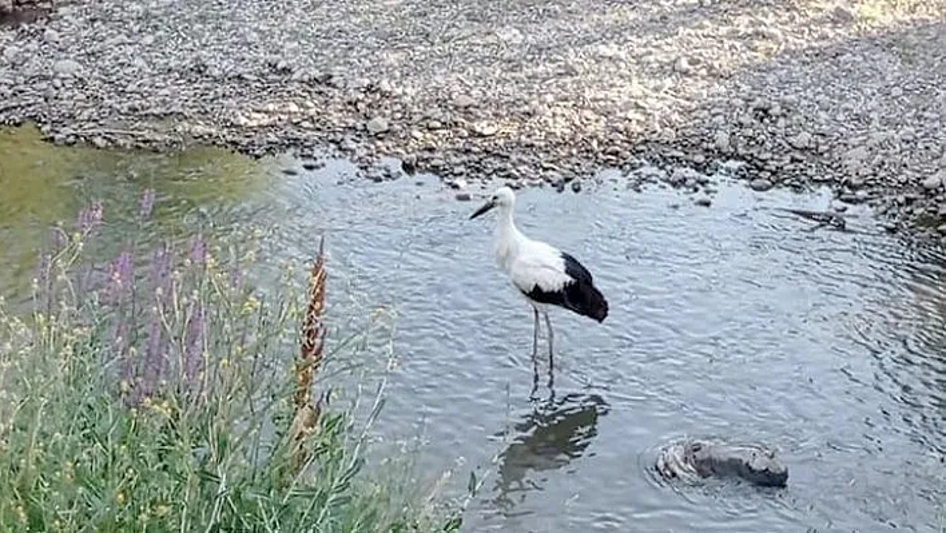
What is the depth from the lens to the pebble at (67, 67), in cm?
1226.6
